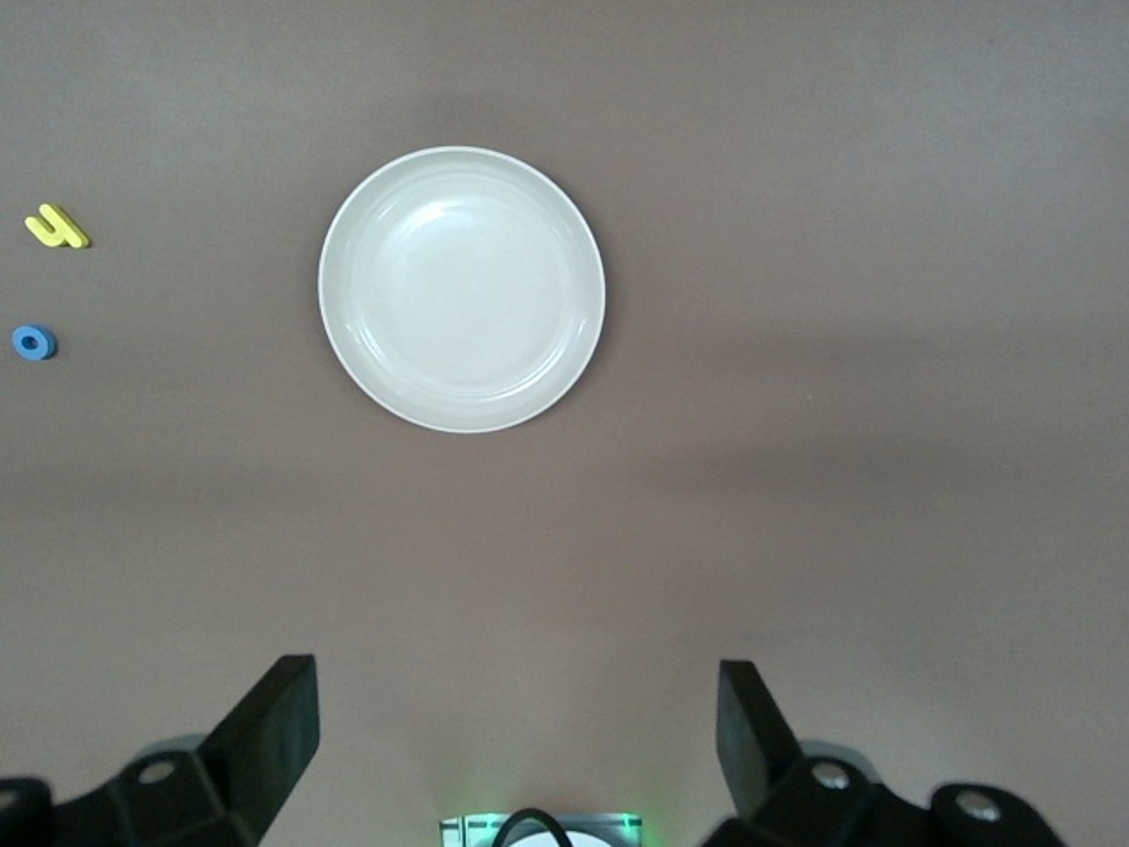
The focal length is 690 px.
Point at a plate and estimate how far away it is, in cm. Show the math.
Pixel: (461, 277)
Endpoints: (320, 289), (604, 289)
Size in the image = 604 − 320 = 284 px
Physical size ≈ 19.8 cm
Distance = focal length × physical size ÷ size in the image = 690 × 19.8 ÷ 284 = 48.1 cm
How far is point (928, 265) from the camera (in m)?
0.50
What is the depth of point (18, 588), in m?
0.57
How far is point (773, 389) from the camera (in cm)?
52.9
